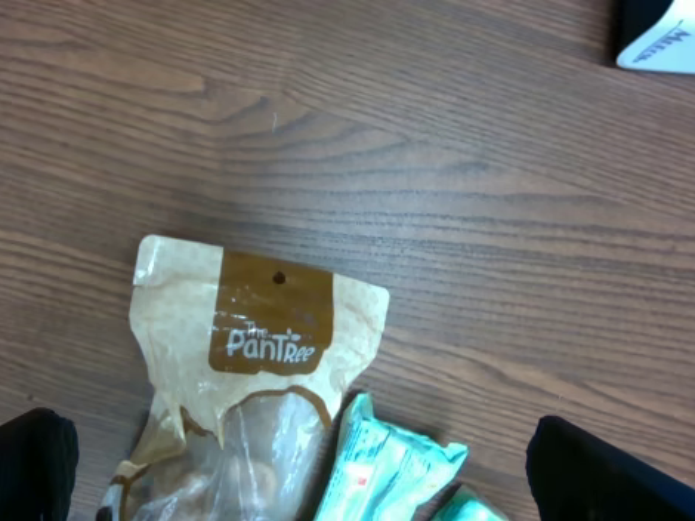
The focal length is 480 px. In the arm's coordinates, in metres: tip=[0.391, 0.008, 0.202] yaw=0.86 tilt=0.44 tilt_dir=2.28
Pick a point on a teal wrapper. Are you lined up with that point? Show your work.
Teal wrapper: pixel (392, 468)
Where the gripper would land: (272, 326)
Offset right in the picture ≈ 0.070 m
Offset up in the picture ≈ -0.085 m
Picture right, in the arm's axes = (cos(yaw), sin(yaw)) = (cos(0.86), sin(0.86)) = (0.652, 0.758)
Picture up, in the arm's axes = (-sin(yaw), cos(yaw)) = (-0.758, 0.652)
Move = offset right × picture right + offset up × picture up = 0.070 × (0.652, 0.758) + (-0.085) × (-0.758, 0.652) = (0.110, -0.002) m
Goal = tip + move = (0.391, 0.008) + (0.110, -0.002) = (0.501, 0.006) m
Length of the move = √(0.110² + (-0.002)²) = 0.110 m
Lined up (within 0.02 m)? 0.110 ≥ 0.02, so no
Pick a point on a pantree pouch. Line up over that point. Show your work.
Pantree pouch: pixel (258, 327)
Where the gripper would land: (272, 326)
Offset right in the picture ≈ -0.007 m
Offset up in the picture ≈ -0.001 m
Picture right, in the arm's axes = (cos(yaw), sin(yaw)) = (cos(0.86), sin(0.86)) = (0.652, 0.758)
Picture up, in the arm's axes = (-sin(yaw), cos(yaw)) = (-0.758, 0.652)
Move = offset right × picture right + offset up × picture up = -0.007 × (0.652, 0.758) + (-0.001) × (-0.758, 0.652) = (-0.004, -0.006) m
Goal = tip + move = (0.391, 0.008) + (-0.004, -0.006) = (0.387, 0.002) m
Length of the move = √((-0.004)² + (-0.006)²) = 0.007 m
Lined up before the move (within 0.02 m)? 0.007 < 0.02, so yes
